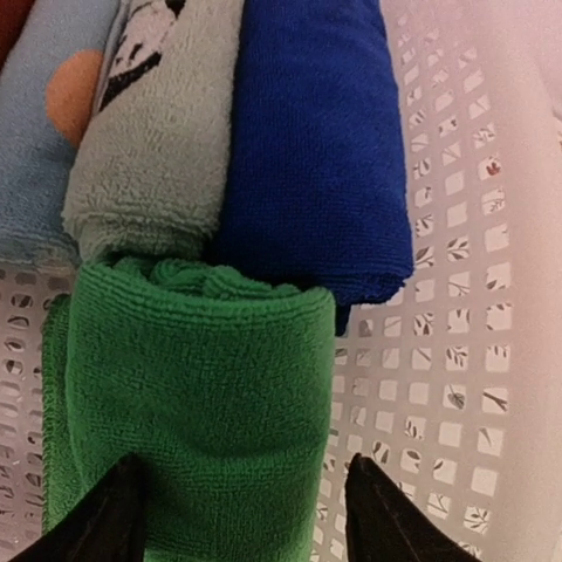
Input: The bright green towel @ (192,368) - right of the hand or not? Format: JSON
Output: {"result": false}
